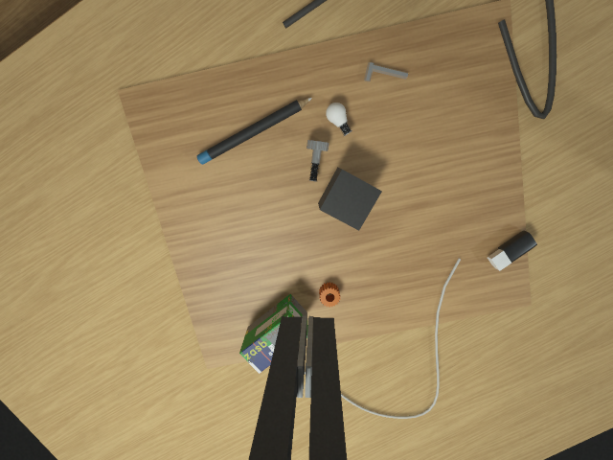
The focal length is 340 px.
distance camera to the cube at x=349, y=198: 35.1cm
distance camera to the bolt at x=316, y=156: 37.1cm
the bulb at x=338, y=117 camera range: 35.9cm
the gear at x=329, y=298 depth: 41.8cm
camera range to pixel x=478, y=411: 47.1cm
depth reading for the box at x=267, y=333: 37.2cm
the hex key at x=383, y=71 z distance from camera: 36.2cm
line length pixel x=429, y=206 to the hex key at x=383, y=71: 15.9cm
